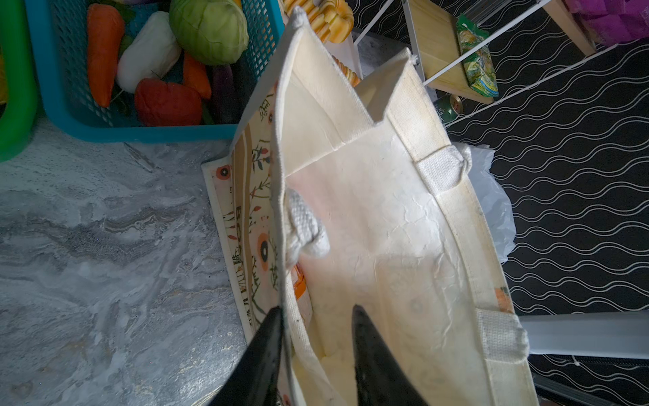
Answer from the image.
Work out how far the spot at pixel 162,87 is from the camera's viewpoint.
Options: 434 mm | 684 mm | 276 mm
276 mm
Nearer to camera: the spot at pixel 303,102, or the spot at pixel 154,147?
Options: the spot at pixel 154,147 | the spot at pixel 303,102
the spot at pixel 303,102
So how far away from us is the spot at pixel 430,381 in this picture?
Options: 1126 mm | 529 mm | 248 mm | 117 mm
248 mm
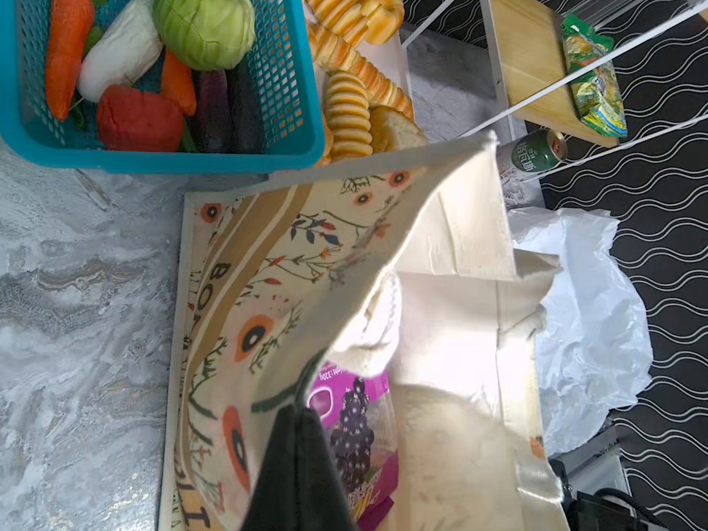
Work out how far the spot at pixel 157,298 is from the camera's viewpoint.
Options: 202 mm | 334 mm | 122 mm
334 mm
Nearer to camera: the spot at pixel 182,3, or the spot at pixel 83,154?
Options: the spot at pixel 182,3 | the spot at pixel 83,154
the spot at pixel 83,154
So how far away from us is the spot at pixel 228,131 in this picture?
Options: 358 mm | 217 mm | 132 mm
358 mm
